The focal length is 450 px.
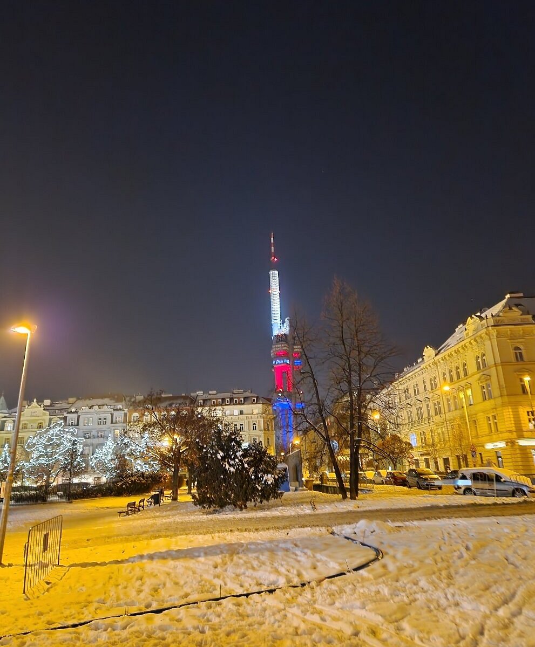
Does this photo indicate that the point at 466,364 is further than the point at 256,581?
Yes

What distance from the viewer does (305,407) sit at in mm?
26500

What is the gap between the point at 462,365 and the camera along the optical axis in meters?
55.5

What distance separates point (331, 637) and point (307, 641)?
0.32 metres

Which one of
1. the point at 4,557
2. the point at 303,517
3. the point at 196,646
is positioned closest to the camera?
the point at 196,646

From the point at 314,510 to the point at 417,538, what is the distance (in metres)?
9.85

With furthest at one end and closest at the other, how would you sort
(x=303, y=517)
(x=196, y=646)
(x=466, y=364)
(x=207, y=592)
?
(x=466, y=364), (x=303, y=517), (x=207, y=592), (x=196, y=646)

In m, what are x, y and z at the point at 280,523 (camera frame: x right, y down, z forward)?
(0.45, 7.02, 15.73)

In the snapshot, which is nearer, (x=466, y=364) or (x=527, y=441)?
(x=527, y=441)

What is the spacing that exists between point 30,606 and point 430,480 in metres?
34.5

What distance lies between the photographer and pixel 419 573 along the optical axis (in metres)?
7.84

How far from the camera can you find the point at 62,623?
6531 millimetres

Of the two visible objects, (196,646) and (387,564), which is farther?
(387,564)

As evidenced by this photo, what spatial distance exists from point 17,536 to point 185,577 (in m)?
13.4

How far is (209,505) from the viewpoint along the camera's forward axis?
74.9 ft

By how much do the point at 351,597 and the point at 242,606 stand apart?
170 cm

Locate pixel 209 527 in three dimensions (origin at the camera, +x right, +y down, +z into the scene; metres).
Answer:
(-2.11, 7.41, 16.28)

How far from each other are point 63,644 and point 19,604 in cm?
255

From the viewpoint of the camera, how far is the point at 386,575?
25.8 feet

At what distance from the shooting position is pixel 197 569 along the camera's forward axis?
9.02 m

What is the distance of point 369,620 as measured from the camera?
616 cm

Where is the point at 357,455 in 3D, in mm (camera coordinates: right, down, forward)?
(5070, 7454, 25266)

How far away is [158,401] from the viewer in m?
45.5
